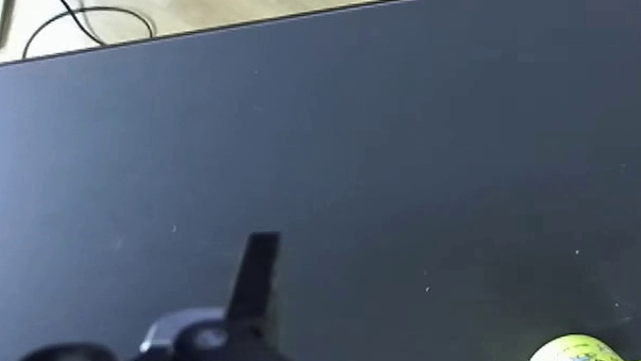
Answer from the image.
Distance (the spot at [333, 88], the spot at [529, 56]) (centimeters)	14
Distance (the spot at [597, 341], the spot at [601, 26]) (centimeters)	25
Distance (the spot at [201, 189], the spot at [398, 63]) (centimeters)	16
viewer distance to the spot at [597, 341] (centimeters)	61
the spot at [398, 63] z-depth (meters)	0.54
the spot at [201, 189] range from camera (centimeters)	54
